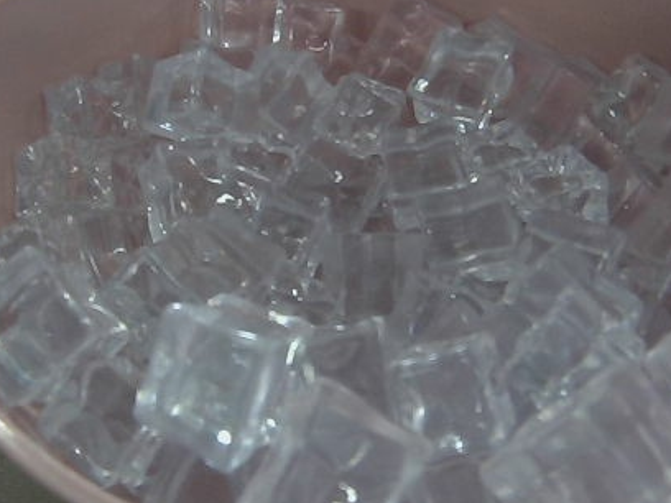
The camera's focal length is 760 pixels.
the surface at (525, 318) distance from lens: 7 inches
the surface at (283, 329) distance from lens: 6 inches
depth reading for the surface at (148, 410): 6 inches
the surface at (201, 237)/the surface at (344, 438) farther from lens: the surface at (201, 237)
